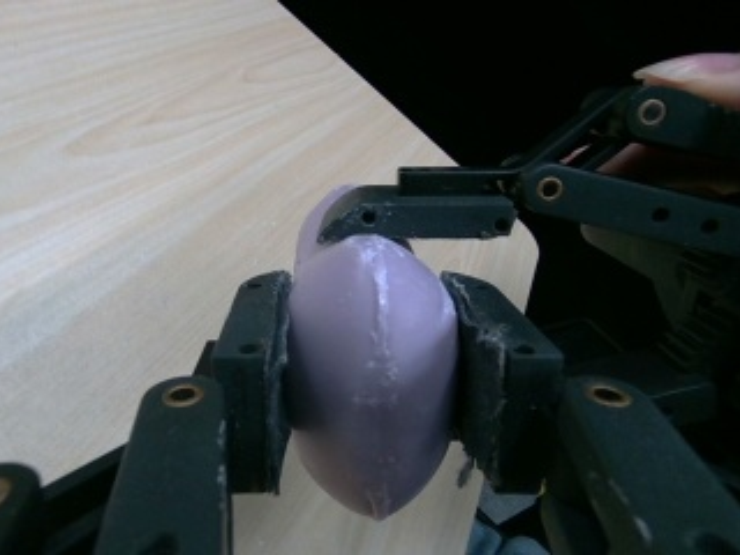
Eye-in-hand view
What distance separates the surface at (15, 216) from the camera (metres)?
0.193
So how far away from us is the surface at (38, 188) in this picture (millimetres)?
206
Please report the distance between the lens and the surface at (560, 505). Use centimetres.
7.0
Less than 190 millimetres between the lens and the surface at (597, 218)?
Yes
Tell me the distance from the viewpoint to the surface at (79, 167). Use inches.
8.8
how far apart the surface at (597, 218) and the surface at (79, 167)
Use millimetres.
220
